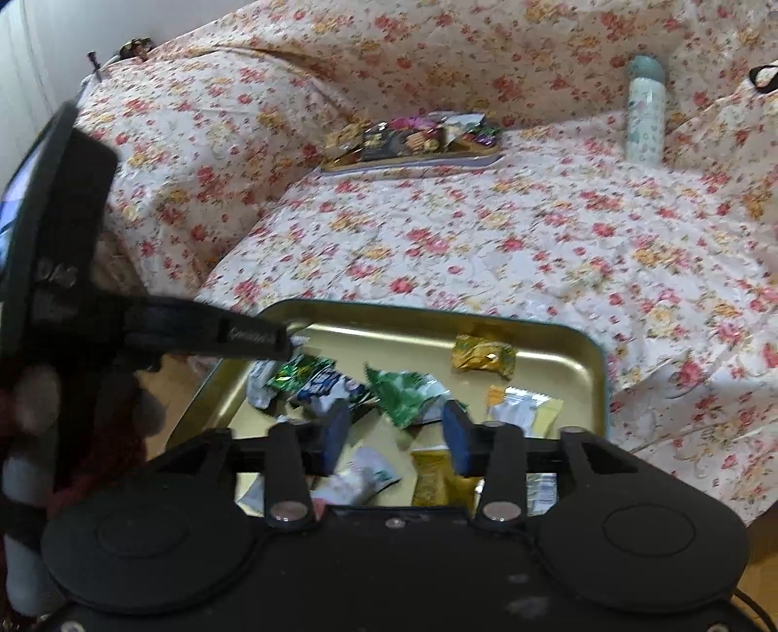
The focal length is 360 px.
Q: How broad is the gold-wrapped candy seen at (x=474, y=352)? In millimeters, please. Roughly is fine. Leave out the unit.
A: 24
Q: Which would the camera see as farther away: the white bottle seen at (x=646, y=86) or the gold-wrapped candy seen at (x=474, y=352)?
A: white bottle
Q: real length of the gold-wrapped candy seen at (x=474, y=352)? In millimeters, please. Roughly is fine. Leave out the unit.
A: 52
